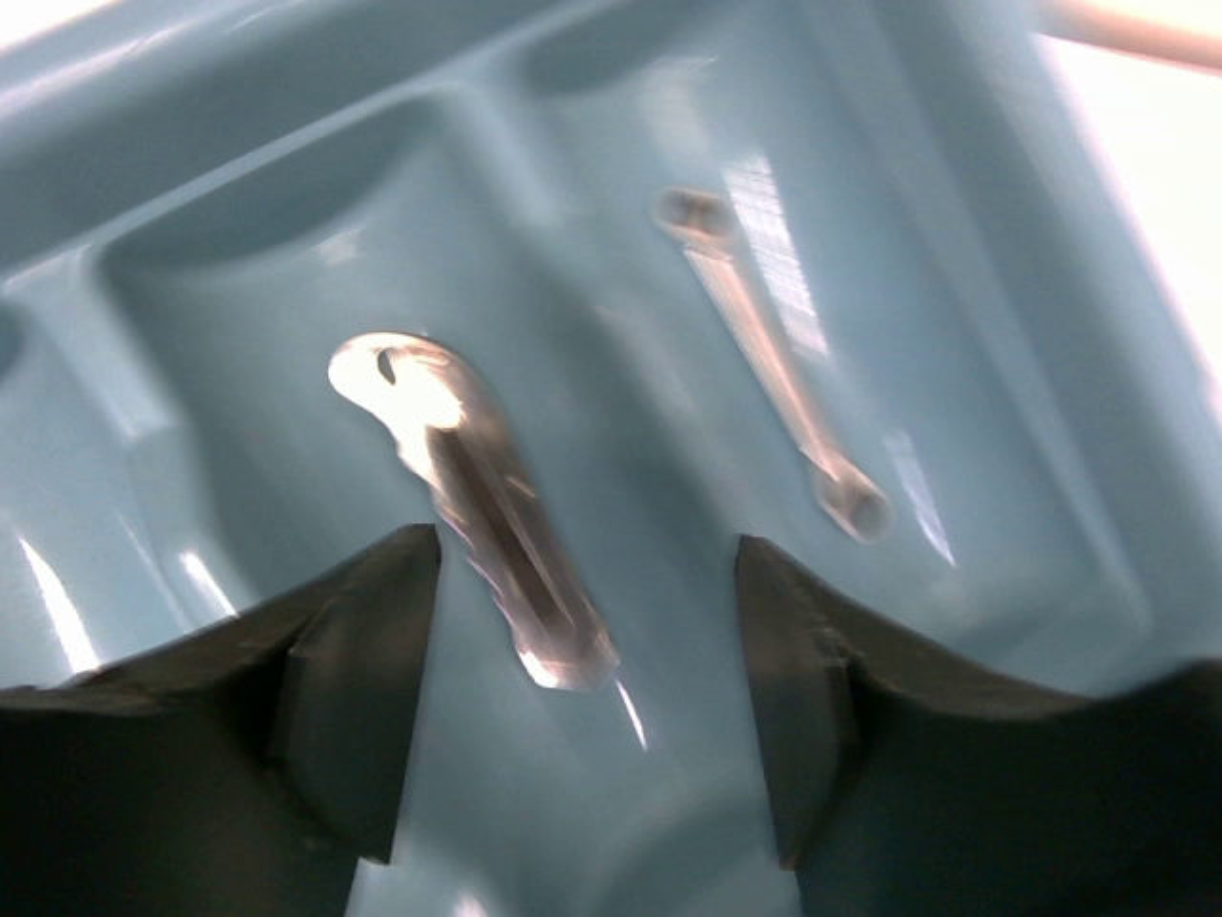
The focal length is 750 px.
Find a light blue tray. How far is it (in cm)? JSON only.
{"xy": [230, 77], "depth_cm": 17.1}
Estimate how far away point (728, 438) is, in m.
0.271
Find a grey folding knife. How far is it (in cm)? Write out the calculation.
Pixel: (487, 507)
Edges: (374, 333), (606, 675)
Size in pixels = √((606 - 374)² + (675 - 333)²) = 413 px
Physical size ≈ 14.2 cm
Distance = focal length × physical size / size in pixels = 750 × 14.2 / 413 = 25.8 cm
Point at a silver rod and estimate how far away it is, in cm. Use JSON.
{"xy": [764, 354], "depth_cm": 27.7}
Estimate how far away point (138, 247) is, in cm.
20.1
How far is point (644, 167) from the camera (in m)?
0.269
